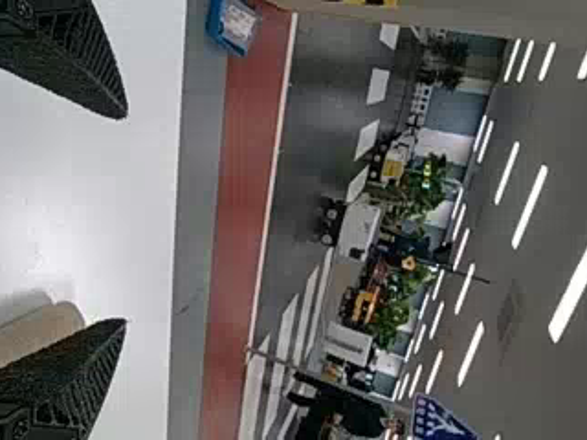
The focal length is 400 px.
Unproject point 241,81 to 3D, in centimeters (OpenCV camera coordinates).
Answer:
(-30.3, -79.9, 227.8)

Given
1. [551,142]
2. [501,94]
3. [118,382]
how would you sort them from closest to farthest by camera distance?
[118,382]
[551,142]
[501,94]

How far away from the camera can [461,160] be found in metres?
14.48

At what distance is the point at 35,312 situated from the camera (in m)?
0.35

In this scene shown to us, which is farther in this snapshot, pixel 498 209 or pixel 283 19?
pixel 498 209

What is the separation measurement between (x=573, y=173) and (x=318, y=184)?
2.90 meters

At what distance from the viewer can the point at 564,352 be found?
3620 millimetres

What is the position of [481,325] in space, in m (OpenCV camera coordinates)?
(3.151, 1.771, 6.711)

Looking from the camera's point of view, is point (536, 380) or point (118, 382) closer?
point (118, 382)

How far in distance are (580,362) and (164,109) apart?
158.07 inches

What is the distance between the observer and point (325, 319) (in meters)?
8.18

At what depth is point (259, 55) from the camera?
7.974 feet

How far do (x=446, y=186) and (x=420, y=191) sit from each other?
353.7cm

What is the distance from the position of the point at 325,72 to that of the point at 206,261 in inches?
92.58

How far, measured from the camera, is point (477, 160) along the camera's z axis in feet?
40.66

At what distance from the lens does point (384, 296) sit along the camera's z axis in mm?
12195

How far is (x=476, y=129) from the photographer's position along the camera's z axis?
553.35 inches

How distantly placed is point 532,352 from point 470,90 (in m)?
11.67

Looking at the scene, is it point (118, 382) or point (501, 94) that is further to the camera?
point (501, 94)

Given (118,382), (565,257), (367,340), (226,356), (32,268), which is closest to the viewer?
(32,268)

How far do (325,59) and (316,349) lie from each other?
584.2 cm

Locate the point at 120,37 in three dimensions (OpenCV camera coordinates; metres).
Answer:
(-0.158, -0.167, 0.356)

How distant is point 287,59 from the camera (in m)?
2.85
